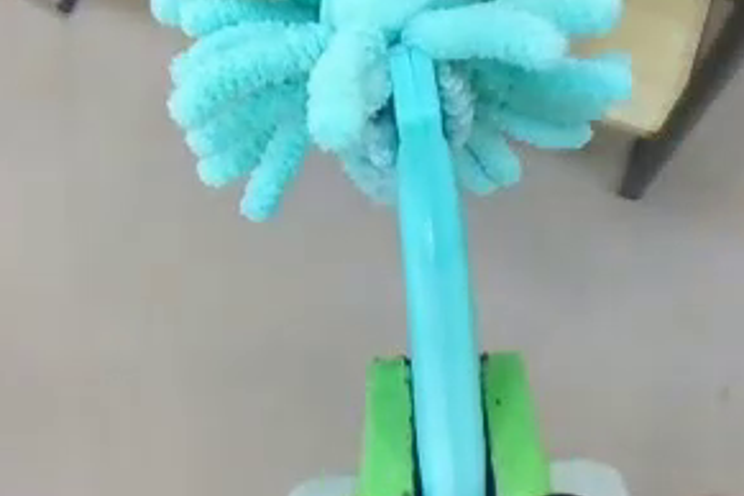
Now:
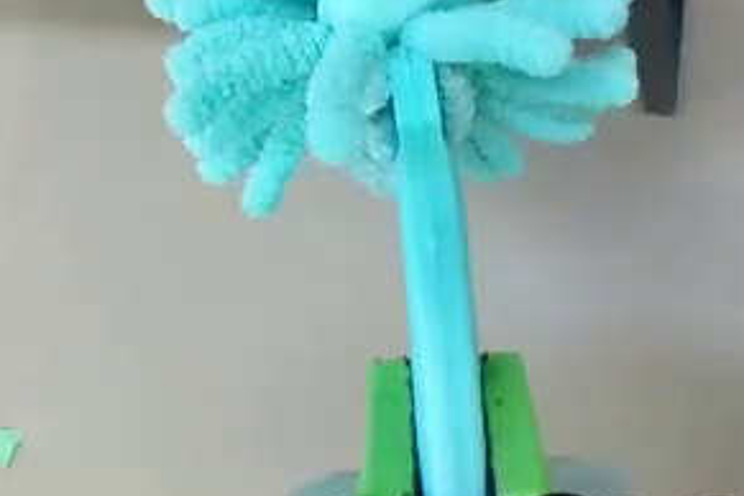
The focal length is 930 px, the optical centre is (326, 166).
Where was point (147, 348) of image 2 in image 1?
[230, 286]
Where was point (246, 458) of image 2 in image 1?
[293, 377]
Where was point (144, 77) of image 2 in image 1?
hidden
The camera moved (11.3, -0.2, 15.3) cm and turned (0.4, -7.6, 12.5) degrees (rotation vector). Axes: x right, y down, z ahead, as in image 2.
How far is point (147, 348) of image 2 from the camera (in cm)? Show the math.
Match in image 1: (230, 286)
Lens distortion: small
With the camera's turn undone = (230, 286) rotated by (-0.4, 7.6, -12.5) degrees = (382, 297)
Disparity in x = 382 - 147 = 235 px
Pixels from centre = 382 - 326 = 56 px
Depth = (focal length * move right - pixels from centre * move ahead) / disparity = (930 * 11.3 - 56 * 15.3) / 235 = (10509 - 856.8) / 235 = 9652.2 / 235 = 41.1 cm
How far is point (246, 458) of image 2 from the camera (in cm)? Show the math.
Match in image 1: (293, 377)
Lens distortion: too large to triangulate
Estimated depth: about 37.9 cm
